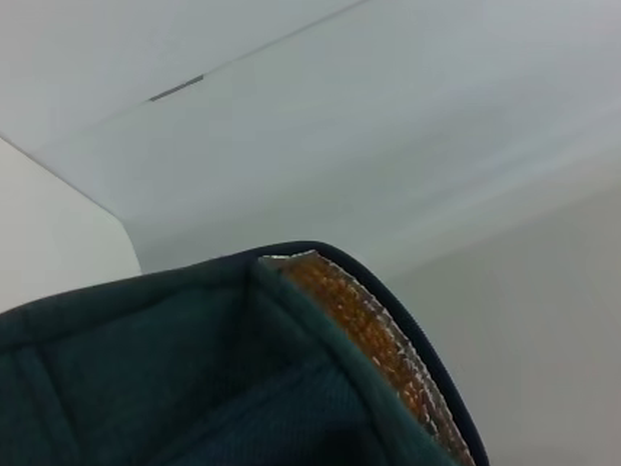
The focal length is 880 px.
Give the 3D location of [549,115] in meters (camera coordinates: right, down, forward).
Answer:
(0.258, -0.127, 0.980)

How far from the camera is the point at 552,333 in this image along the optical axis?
4.779 feet

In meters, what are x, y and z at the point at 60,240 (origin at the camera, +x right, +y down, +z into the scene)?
(-0.188, 0.005, 0.656)

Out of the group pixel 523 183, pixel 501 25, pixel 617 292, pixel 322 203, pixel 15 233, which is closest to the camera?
pixel 15 233

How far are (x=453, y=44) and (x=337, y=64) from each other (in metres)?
0.10

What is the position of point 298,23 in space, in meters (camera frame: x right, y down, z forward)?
(-0.009, -0.143, 0.611)

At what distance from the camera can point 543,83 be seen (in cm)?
88.0

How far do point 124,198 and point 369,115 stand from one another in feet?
0.77

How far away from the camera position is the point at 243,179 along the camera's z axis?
853mm

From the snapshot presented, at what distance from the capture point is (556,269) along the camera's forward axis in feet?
4.79

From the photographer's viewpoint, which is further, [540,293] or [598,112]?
[540,293]

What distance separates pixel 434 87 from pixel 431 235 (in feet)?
1.85

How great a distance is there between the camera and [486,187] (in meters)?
1.19

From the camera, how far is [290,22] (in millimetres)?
606

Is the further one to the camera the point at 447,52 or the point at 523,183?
the point at 523,183

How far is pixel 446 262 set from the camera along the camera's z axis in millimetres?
1477

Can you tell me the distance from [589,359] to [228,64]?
1013 mm

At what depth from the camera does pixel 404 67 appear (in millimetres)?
734

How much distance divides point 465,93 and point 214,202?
265 millimetres

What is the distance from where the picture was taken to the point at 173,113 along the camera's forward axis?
0.68 meters

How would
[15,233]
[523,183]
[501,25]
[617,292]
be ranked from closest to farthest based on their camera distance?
[15,233]
[501,25]
[523,183]
[617,292]

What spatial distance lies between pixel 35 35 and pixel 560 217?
1105 millimetres

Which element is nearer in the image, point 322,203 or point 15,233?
point 15,233
